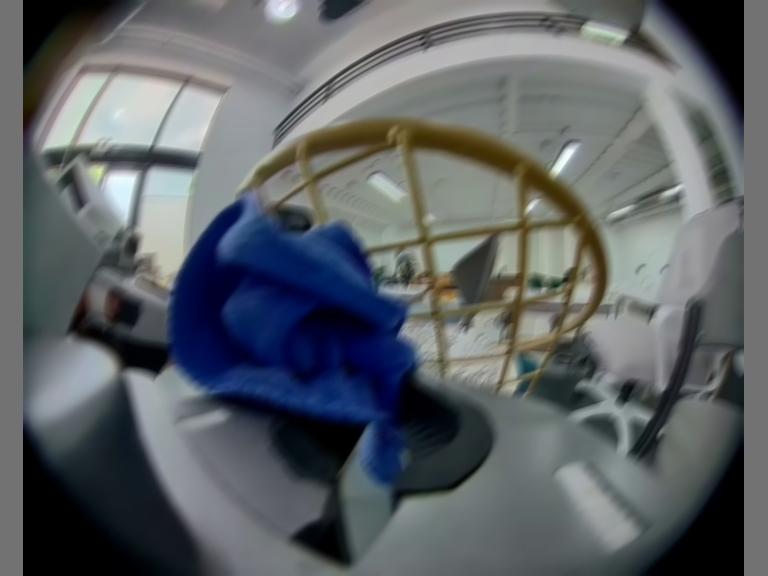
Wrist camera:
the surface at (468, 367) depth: 1 foot
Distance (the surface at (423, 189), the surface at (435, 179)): 2 feet
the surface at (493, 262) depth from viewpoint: 2 feet
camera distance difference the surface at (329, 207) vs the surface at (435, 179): 2 feet
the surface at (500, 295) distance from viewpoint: 10 feet
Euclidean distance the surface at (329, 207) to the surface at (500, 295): 14 feet
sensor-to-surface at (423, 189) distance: 12 feet
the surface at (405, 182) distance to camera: 11 feet
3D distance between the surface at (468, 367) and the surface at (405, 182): 13 feet
